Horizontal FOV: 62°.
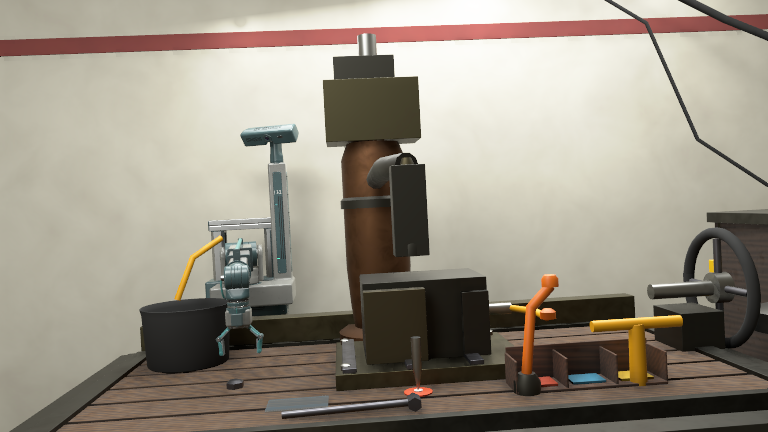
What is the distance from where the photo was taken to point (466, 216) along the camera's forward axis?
10.847ft

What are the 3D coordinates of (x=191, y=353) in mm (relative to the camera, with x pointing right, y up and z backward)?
(-623, -445, -2075)

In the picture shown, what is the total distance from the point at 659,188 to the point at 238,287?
2.425m

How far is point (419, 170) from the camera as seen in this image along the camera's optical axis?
5.489ft

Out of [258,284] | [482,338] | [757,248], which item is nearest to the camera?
[482,338]

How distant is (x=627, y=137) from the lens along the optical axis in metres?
3.358

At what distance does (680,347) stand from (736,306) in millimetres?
594

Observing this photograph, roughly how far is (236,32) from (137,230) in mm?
1105

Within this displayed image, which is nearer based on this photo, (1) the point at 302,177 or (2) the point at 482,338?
(2) the point at 482,338

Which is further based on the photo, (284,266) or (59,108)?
(59,108)

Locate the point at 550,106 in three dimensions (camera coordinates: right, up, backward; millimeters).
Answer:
(864, 568, -3328)

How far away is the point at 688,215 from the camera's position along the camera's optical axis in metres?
3.387

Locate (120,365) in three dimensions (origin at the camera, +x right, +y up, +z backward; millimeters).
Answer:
(-891, -506, -2169)

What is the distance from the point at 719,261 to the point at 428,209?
1.493 m

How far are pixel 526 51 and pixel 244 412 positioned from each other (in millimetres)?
2419

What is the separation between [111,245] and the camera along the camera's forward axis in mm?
3187

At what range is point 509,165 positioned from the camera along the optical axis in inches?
130.62

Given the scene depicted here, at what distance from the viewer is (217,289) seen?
8.962 feet

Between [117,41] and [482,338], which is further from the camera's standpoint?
[117,41]

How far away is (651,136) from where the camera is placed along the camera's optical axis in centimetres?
336.7

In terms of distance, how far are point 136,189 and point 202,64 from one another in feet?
2.312

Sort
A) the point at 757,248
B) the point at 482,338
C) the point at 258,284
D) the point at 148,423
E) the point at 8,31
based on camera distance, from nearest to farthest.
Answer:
the point at 148,423
the point at 482,338
the point at 757,248
the point at 258,284
the point at 8,31

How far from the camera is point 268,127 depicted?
2.875 metres
